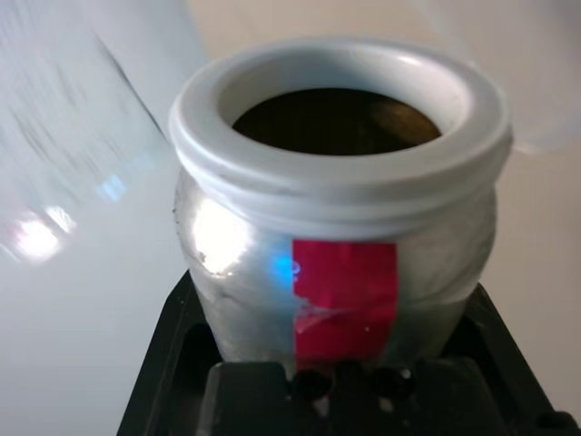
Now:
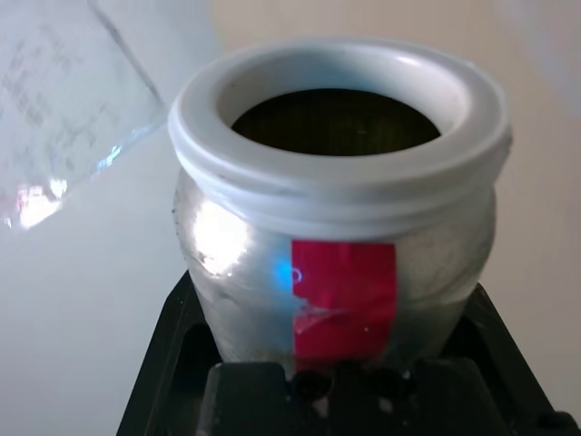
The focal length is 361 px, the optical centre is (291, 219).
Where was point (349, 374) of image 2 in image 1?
on the gripper
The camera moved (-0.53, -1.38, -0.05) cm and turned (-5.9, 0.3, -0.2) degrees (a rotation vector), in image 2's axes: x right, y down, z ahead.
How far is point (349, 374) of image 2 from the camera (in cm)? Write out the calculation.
Match in image 1: it moves with the camera, so can't triangulate
Depth by eye ≈ 6.3 cm
